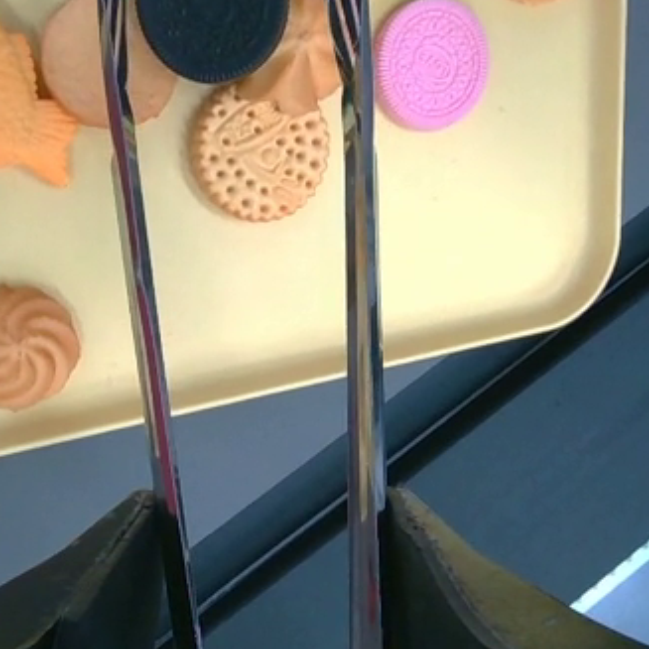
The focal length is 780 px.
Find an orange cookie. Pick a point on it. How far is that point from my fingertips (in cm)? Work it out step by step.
Where the fingertips would meet: at (271, 508), depth: about 14.9 cm
Orange cookie: at (259, 159), depth: about 26.2 cm
Ahead = object depth - fingertip depth = 26.2 - 14.9 = 11.3 cm
Right of the fingertips: about -0.3 cm
Down from the fingertips: about -10.3 cm
Straight-line distance = sqrt(ahead^2 + right^2 + down^2) = sqrt(11.3^2 + (-0.3)^2 + (-10.3)^2) = 15.3 cm
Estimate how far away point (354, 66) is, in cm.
14.3
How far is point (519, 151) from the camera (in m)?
0.302
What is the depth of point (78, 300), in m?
0.269
